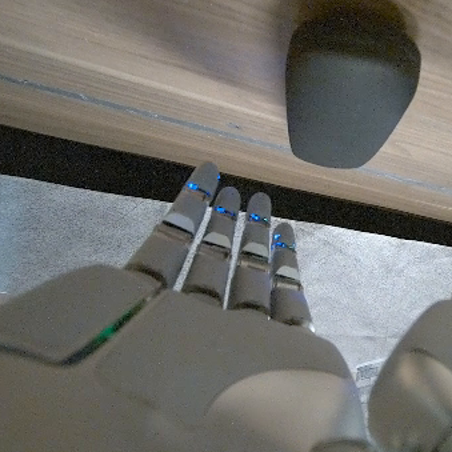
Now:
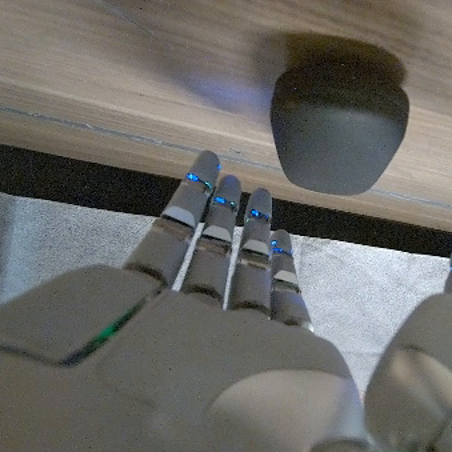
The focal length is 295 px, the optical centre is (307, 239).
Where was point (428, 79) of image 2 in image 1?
[438, 38]
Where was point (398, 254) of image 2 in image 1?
[388, 239]
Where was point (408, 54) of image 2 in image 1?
[422, 8]
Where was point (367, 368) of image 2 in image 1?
[358, 351]
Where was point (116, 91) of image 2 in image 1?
[117, 52]
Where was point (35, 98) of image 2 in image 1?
[27, 61]
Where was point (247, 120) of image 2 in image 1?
[252, 88]
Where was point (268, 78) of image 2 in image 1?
[280, 36]
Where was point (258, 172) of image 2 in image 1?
[254, 152]
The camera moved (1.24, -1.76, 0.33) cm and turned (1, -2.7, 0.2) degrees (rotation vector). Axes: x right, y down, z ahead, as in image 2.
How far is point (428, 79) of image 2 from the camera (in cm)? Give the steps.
Match in image 1: (438, 38)
Lens distortion: small, but non-square pixels can throw off triangulation
Depth by eye ~ 13.0 cm
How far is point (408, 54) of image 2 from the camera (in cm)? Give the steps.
Match in image 1: (422, 8)
Lens distortion: small, but non-square pixels can throw off triangulation
Depth by eye ~ 11.6 cm
